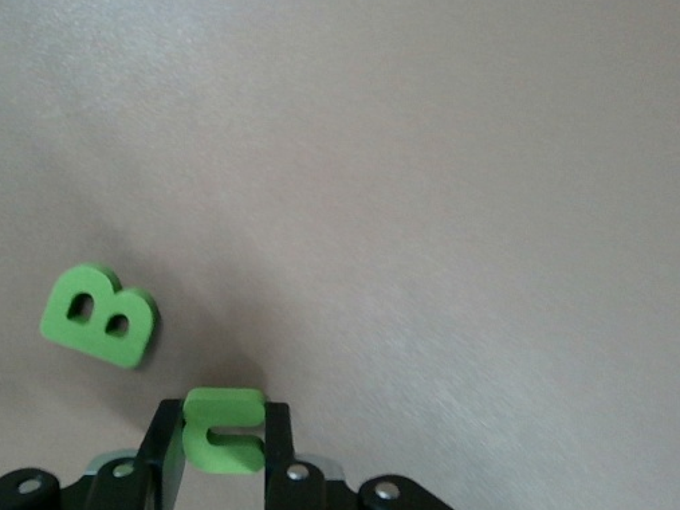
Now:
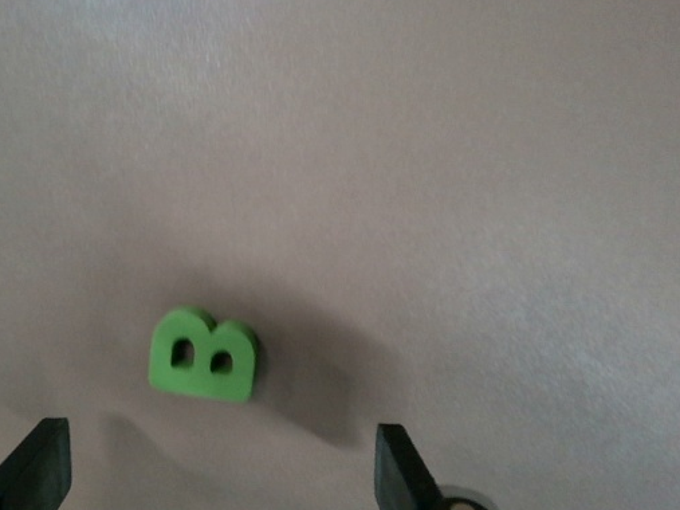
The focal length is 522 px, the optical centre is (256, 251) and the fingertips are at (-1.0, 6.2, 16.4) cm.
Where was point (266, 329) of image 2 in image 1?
[169, 303]
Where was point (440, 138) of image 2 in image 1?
[372, 168]
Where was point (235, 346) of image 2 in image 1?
[135, 312]
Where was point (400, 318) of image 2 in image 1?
[296, 323]
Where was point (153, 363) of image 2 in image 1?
[49, 311]
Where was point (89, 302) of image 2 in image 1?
out of view
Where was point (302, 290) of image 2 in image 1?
[213, 274]
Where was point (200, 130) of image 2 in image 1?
[155, 99]
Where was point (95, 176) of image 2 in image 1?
[38, 114]
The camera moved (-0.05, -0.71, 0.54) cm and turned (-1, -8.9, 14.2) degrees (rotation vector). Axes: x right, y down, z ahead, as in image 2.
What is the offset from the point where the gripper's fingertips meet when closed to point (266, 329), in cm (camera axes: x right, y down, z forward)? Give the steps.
In image 1: (169, 303)
Lens distortion: small
With the camera's turn undone = (169, 303) rotated by (1, 8.9, -14.2) degrees = (264, 303)
Disparity in y = 303 - 329 = -26 px
Pixels from centre = 303 - 251 = 52 px
Depth = (focal length * move down - pixels from centre * move ahead) / disparity = (522 * (-0.71) - 52 * 0.54) / (-26) = (-370.62 - 28.08) / (-26) = -398.7 / (-26) = 15.3 cm
Right of the camera = (x - centre x) * depth / focal length = (266 - 256) * 15.3 / 522 = 0.3 cm
Down from the camera = (y - centre y) * depth / focal length = (329 - 251) * 15.3 / 522 = 2.3 cm
Offset = (right, down, depth) - fingertips = (0.3, 2.3, 15.3) - (-1.0, 6.2, 16.4) = (1.3, -3.9, -1.1) cm
Between the fingers? no
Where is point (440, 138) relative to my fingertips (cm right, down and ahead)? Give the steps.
In image 1: (372, 168)
Lens distortion: small
With the camera's turn undone = (372, 168) rotated by (1, 8.9, -14.2) degrees = (434, 117)
Disparity in y = 117 - 138 = -21 px
Pixels from centre = 117 - 251 = -134 px
Depth = (focal length * move down - pixels from centre * move ahead) / disparity = (522 * (-0.71) - (-134) * 0.54) / (-21) = (-370.62 - (-72.36)) / (-21) = -298.26 / (-21) = 14.2 cm
Right of the camera = (x - centre x) * depth / focal length = (440 - 256) * 14.2 / 522 = 5.0 cm
Down from the camera = (y - centre y) * depth / focal length = (138 - 251) * 14.2 / 522 = -3.1 cm
Offset = (right, down, depth) - fingertips = (5.0, -3.1, 14.2) - (-1.0, 6.2, 16.4) = (6.0, -9.3, -2.2) cm
Between the fingers? no
